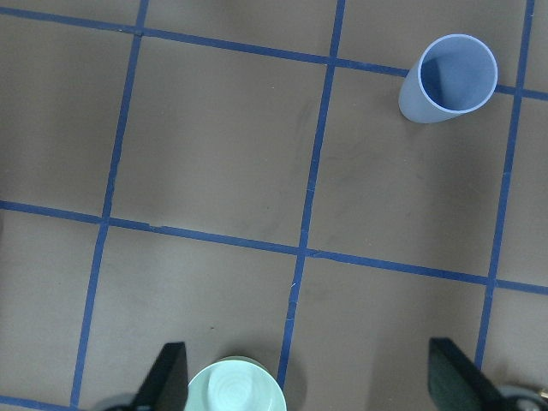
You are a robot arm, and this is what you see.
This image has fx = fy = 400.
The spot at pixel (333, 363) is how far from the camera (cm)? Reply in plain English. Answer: The range from the camera to the spot at pixel (333, 363) is 48.5 centimetres.
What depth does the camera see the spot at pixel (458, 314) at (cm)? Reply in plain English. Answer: Seen from the camera, the spot at pixel (458, 314) lies at a depth of 48.5 centimetres.
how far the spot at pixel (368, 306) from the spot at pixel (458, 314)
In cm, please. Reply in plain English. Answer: The real-world distance between the spot at pixel (368, 306) and the spot at pixel (458, 314) is approximately 11.0 centimetres.
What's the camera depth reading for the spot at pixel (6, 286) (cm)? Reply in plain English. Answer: The z-distance from the camera to the spot at pixel (6, 286) is 48.3 centimetres.
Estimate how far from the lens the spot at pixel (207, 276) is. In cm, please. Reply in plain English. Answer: The spot at pixel (207, 276) sits 48.6 centimetres from the camera.
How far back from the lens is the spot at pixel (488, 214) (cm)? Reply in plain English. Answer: The spot at pixel (488, 214) has a depth from the camera of 48.5 centimetres.
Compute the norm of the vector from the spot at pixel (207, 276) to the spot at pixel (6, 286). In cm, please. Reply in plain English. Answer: The straight-line distance between the spot at pixel (207, 276) and the spot at pixel (6, 286) is 24.6 centimetres.
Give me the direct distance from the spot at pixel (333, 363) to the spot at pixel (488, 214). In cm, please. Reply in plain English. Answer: Straight-line distance, the spot at pixel (333, 363) to the spot at pixel (488, 214): 26.3 centimetres.
